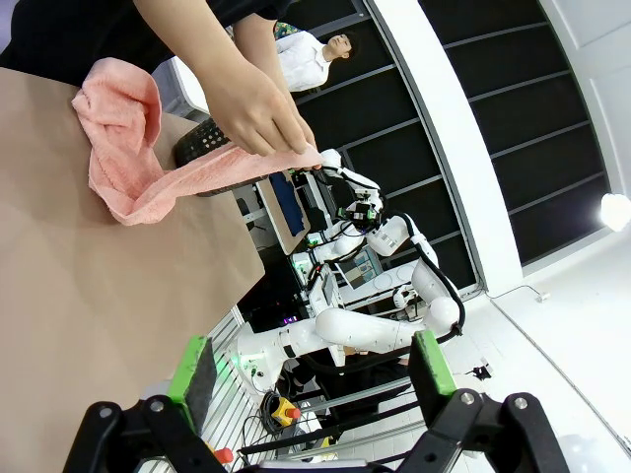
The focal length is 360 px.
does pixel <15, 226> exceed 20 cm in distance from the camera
yep
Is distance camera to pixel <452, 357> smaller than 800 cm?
yep
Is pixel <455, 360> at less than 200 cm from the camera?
nope
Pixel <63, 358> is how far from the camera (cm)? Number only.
37
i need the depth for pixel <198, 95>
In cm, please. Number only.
125
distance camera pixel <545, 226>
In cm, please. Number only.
413
